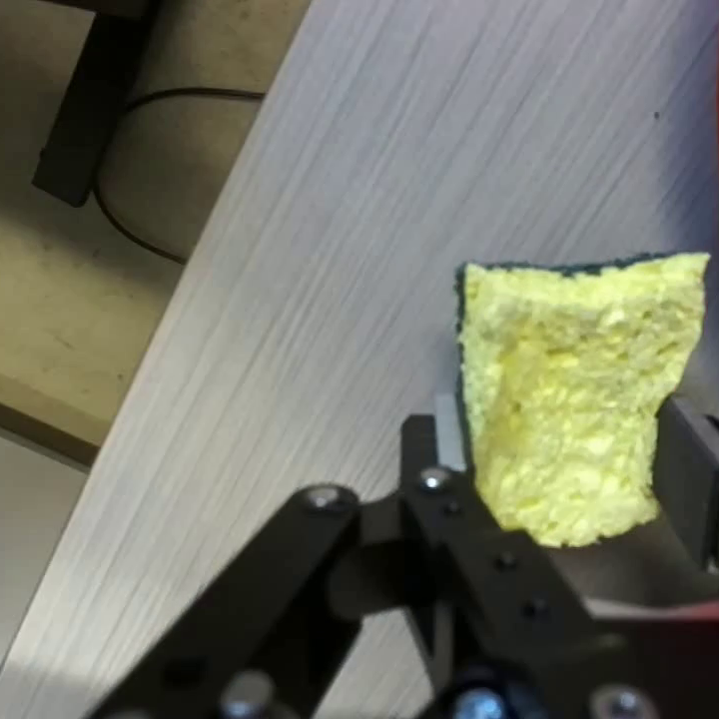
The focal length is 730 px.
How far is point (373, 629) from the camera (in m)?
0.22
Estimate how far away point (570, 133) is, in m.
0.17
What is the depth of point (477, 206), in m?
0.17
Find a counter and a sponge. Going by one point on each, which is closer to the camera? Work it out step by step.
Counter: at (341, 299), depth ≈ 18.0 cm
Sponge: at (591, 369), depth ≈ 15.7 cm
Compare the depths: 15.7 < 18.0
Closer to the camera: sponge
